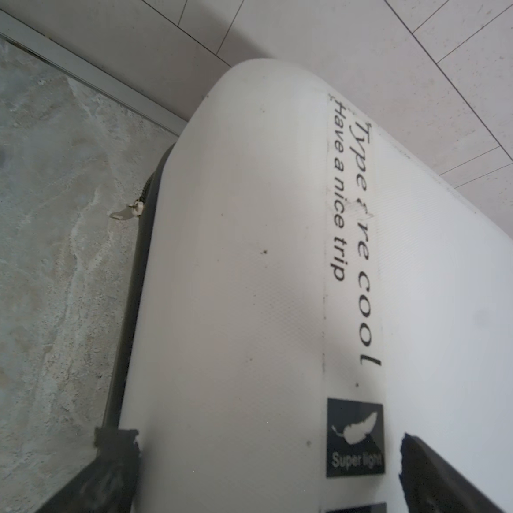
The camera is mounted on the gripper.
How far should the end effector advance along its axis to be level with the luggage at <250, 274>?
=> 2.7 centimeters
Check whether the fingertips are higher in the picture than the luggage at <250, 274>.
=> no
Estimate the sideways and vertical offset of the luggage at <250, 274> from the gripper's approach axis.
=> 0.6 centimeters left, then 4.5 centimeters up
